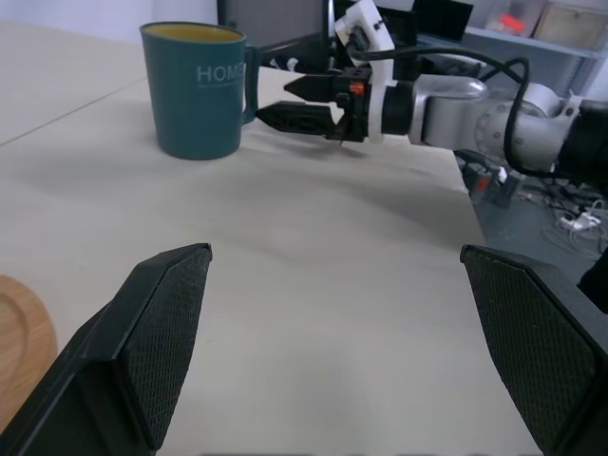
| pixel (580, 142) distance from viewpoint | 27.4 centimetres |
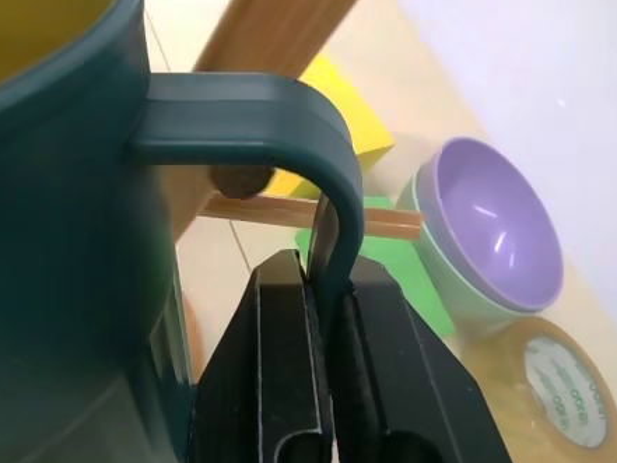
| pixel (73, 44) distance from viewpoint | 5.5 centimetres |
